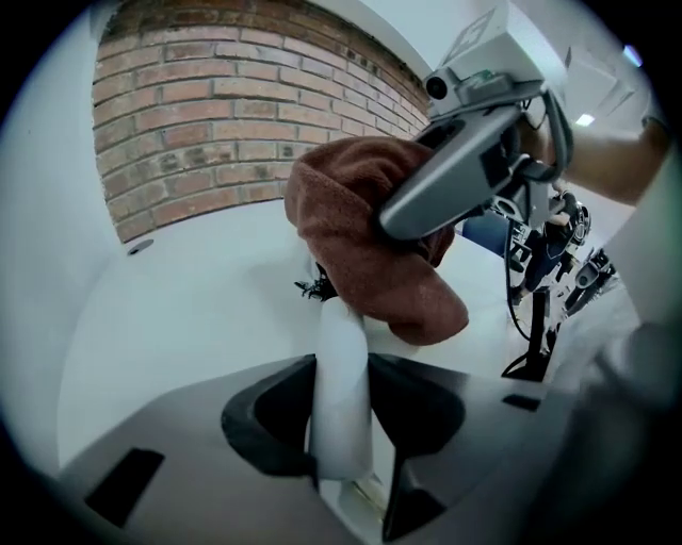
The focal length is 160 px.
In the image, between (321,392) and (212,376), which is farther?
(212,376)

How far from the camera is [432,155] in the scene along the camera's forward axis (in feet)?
0.258

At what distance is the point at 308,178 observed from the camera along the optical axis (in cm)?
9.7

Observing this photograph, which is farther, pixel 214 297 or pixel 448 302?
pixel 214 297

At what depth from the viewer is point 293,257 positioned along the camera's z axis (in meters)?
0.226

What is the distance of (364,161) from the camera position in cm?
9.4

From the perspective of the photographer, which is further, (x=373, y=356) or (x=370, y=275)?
(x=370, y=275)

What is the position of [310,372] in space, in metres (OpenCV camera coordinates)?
(-0.015, 0.046, 0.069)

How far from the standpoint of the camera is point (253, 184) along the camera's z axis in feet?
1.321

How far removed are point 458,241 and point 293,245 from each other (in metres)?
0.412

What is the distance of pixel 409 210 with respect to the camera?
0.288ft

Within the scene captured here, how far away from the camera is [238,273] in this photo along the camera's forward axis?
18.5 cm

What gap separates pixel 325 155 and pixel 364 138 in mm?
32

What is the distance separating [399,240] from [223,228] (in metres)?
0.348

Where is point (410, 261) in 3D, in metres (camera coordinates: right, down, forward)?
(0.048, -0.009, 0.107)

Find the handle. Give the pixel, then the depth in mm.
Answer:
(338, 361), 73 mm

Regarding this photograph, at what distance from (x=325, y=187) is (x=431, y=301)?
11.0 cm

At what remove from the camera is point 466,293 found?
0.200 meters
